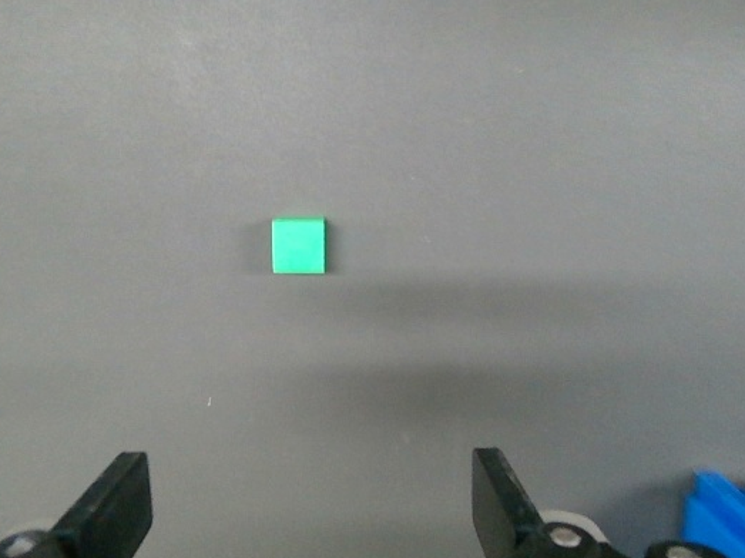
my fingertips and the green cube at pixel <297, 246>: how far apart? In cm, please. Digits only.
23

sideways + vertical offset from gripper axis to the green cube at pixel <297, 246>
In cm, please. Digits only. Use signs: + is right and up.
(-2, 6)

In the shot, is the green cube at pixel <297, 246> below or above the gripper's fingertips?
above

